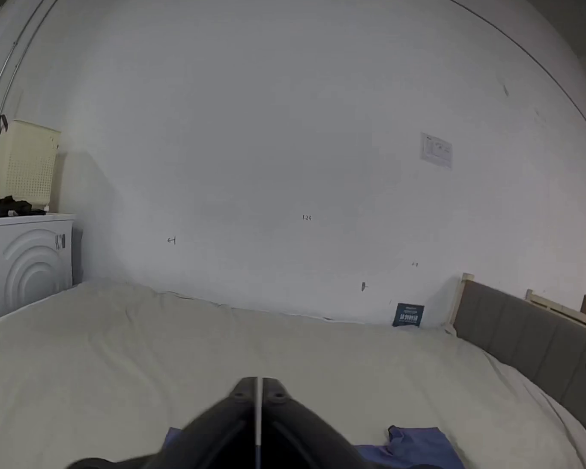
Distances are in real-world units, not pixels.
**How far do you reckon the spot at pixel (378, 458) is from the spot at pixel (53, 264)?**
148.1 centimetres

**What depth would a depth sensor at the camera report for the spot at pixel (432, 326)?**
118.1 centimetres

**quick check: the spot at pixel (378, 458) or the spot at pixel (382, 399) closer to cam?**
The spot at pixel (378, 458)

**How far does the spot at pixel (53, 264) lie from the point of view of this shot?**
80.7 centimetres

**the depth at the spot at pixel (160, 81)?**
107.0 centimetres

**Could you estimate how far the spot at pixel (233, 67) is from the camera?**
109.3 centimetres

